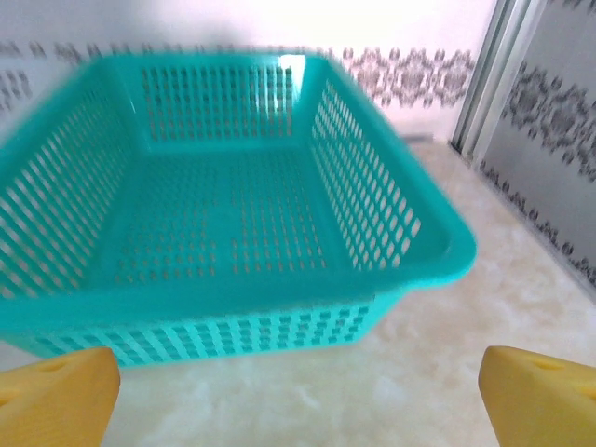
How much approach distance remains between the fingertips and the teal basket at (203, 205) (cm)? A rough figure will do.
26 cm.
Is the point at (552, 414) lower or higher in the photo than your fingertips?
Lower.
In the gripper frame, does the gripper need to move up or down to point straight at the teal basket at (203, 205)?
Down.
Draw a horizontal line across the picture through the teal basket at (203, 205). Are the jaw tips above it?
No.
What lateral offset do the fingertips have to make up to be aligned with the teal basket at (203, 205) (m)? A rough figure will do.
0.09 m to the left.
